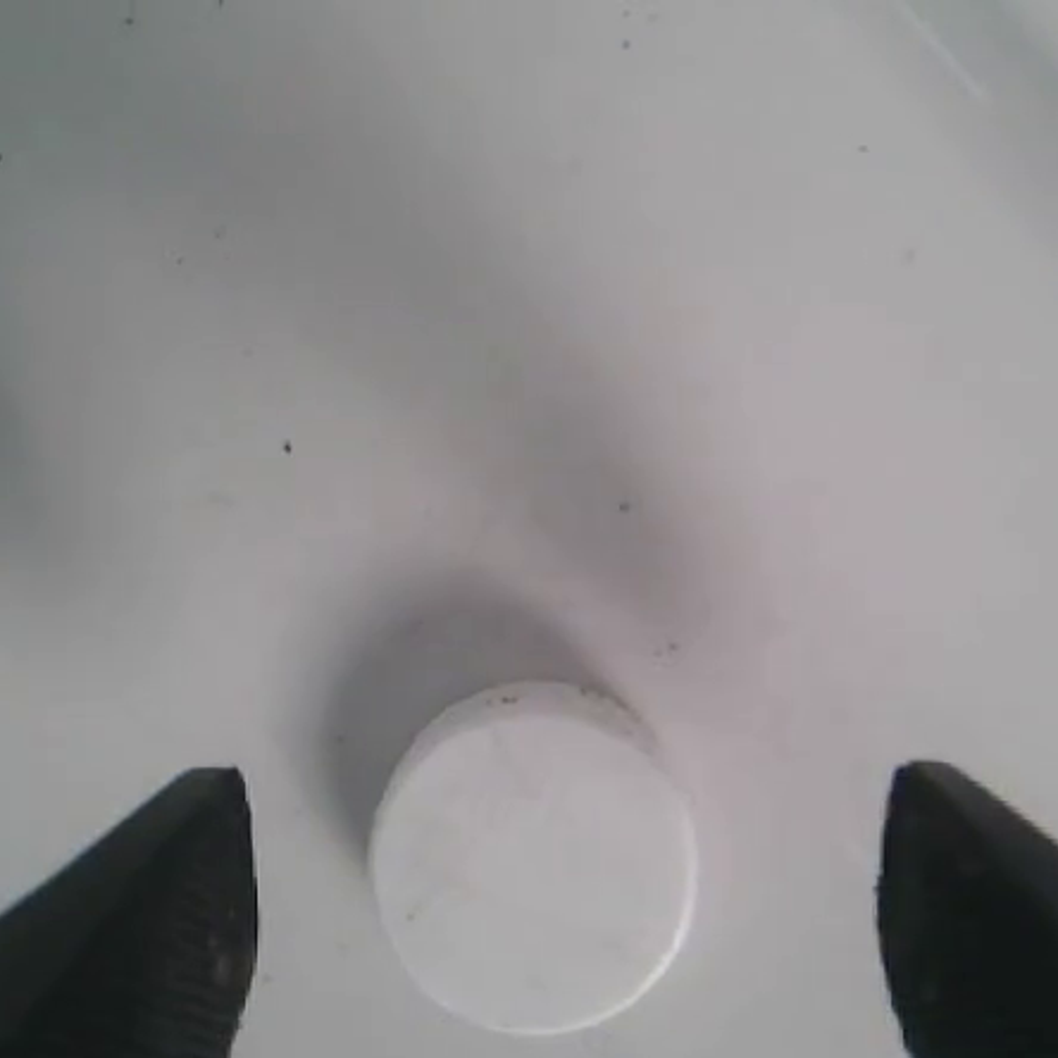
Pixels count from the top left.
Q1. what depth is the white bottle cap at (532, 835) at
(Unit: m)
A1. 0.151 m

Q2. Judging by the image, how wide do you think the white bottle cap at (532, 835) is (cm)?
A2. 4.1 cm

